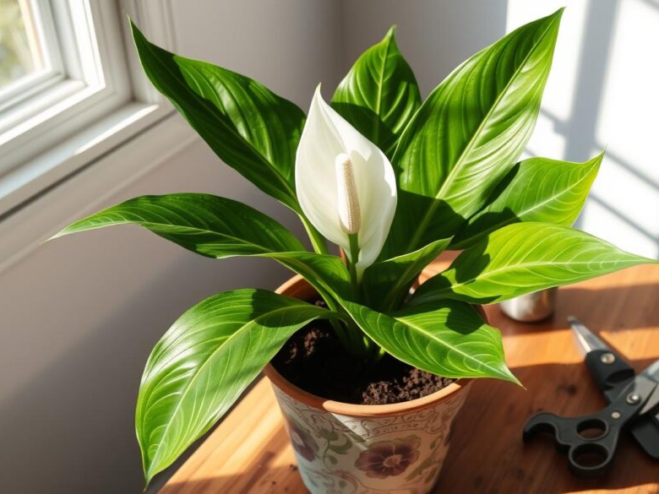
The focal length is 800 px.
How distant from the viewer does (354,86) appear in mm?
705

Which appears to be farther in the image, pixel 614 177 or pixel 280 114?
pixel 614 177

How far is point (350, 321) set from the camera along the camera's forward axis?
2.20 ft

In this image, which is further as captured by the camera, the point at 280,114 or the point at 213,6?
the point at 213,6

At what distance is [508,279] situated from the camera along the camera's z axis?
0.59 meters

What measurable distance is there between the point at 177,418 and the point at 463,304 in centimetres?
24

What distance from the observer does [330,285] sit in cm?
63

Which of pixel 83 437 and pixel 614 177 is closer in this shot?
pixel 83 437

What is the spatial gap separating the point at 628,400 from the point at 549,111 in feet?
2.04

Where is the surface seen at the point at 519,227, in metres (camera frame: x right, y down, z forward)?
(0.14, -0.01, 0.60)

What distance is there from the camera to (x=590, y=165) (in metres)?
0.61

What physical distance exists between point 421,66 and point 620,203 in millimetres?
405

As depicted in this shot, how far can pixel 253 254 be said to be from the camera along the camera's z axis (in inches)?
22.5

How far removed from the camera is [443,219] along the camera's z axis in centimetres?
67

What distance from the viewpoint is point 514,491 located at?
763mm

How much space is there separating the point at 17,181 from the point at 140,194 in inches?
7.0

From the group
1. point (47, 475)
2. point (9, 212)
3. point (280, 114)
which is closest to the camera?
point (280, 114)

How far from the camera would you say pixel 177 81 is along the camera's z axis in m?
0.64

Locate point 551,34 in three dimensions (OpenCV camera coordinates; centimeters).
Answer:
(17, -17, 62)

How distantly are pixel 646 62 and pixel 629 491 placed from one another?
678 millimetres

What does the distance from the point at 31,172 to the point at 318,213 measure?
390mm

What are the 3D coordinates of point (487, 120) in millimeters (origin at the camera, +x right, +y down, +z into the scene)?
(129, -104, 654)

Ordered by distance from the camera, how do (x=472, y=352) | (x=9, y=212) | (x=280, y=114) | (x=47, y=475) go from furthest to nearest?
(x=47, y=475), (x=9, y=212), (x=280, y=114), (x=472, y=352)
